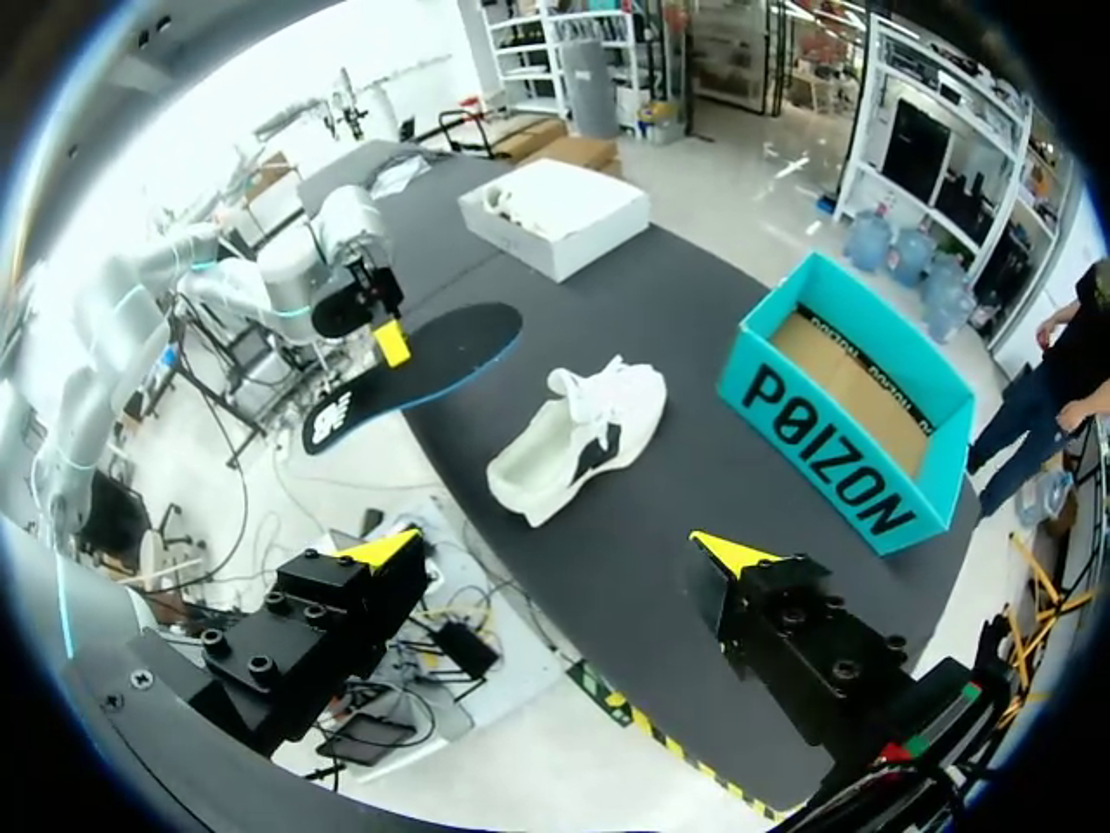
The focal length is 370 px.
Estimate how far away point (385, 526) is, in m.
1.190
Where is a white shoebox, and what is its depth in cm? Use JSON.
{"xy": [583, 209], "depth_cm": 69.4}
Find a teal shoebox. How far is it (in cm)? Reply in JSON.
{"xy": [835, 377], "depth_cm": 51.9}
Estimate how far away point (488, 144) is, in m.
1.995
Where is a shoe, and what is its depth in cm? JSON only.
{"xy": [592, 432], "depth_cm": 44.7}
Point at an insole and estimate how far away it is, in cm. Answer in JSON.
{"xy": [457, 346], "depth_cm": 33.3}
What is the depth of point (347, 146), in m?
2.960
